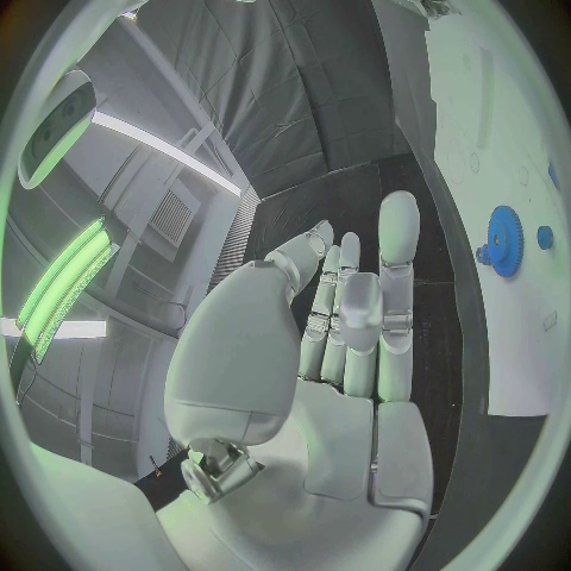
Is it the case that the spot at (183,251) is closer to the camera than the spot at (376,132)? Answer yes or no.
No
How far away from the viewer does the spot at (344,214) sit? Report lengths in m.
0.91 metres
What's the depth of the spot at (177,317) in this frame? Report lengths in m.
1.39 metres
